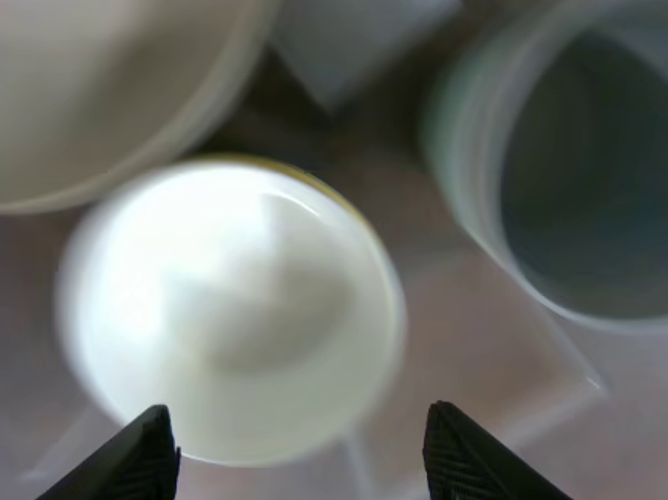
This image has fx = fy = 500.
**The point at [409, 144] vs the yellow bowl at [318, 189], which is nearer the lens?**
yellow bowl at [318, 189]

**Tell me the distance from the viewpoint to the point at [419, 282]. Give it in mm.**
250

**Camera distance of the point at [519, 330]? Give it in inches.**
10.3

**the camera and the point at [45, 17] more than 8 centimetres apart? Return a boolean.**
true

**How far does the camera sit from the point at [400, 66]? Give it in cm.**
21.7

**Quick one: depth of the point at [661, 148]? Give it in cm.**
15.3

